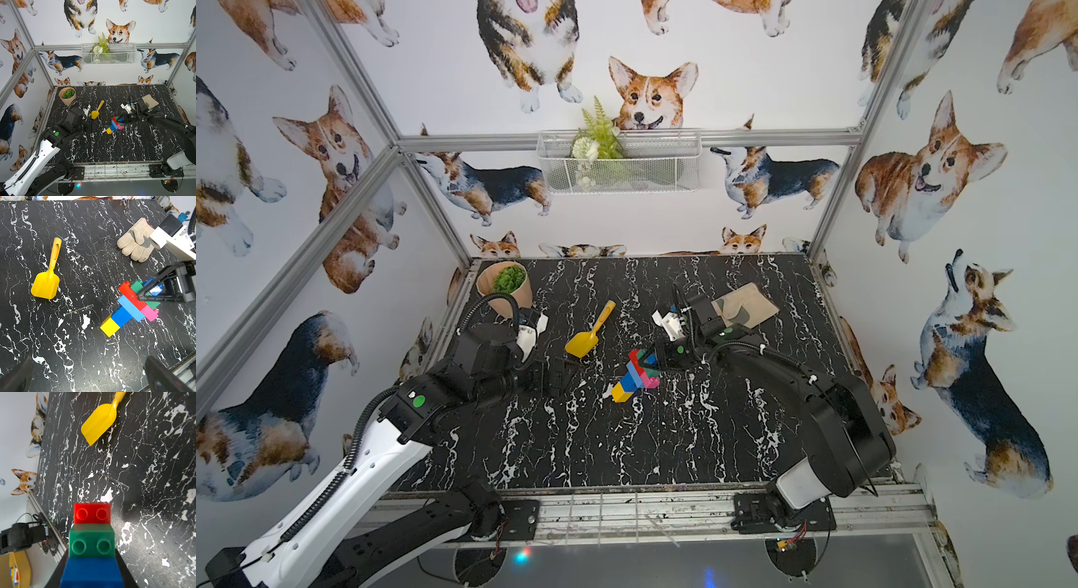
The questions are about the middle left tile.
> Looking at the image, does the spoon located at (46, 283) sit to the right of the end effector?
No
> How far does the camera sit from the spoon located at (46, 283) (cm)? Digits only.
33.2
